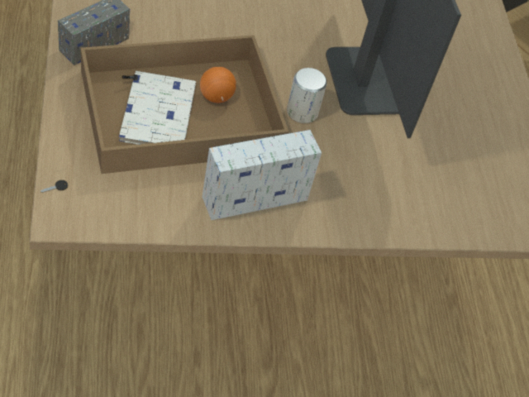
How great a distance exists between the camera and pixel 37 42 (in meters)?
3.202

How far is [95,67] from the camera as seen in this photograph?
2072 millimetres

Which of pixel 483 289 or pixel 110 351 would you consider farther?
pixel 483 289

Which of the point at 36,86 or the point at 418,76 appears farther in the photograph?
the point at 36,86

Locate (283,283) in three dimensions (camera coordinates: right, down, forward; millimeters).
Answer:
(56, 254, 2745)

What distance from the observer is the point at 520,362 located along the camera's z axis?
269.8cm

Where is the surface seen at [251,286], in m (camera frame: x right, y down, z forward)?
(-0.038, 0.262, 2.722)

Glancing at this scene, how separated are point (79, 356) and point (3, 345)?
207mm

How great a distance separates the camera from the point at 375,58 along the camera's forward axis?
2.100 metres

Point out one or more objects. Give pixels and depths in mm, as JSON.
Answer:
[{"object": "box", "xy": [259, 174], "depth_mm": 1811}]

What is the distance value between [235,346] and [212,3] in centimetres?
95.6

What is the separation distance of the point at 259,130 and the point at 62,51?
49.0 cm

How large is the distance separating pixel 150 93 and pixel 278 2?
48.1 cm

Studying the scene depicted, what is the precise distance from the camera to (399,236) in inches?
75.98

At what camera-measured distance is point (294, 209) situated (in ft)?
6.339

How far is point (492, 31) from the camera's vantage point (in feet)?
7.813

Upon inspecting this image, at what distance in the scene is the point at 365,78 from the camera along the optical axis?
214.9cm

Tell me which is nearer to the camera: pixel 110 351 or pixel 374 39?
pixel 374 39
